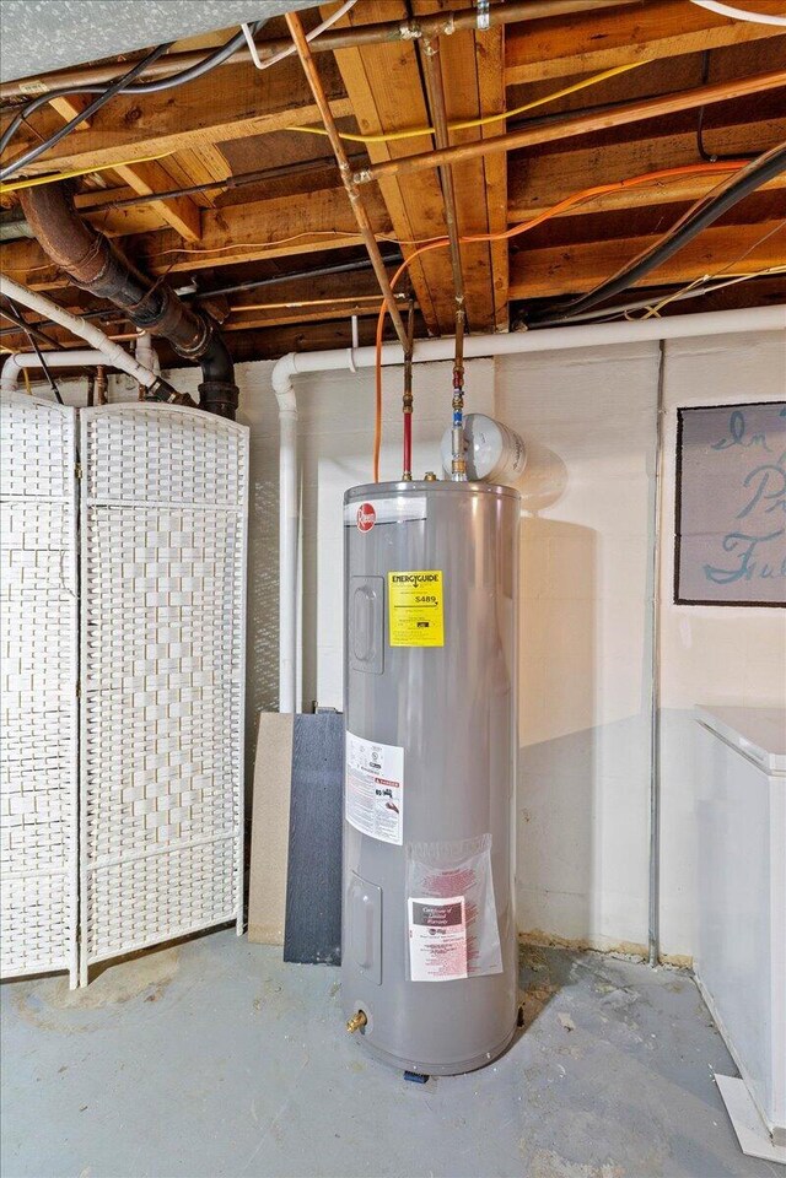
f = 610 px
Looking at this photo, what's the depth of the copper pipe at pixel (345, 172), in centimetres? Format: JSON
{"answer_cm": 136.1}
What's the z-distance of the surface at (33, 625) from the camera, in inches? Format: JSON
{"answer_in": 85.1}
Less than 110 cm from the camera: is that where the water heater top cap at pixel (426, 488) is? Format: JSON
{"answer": false}
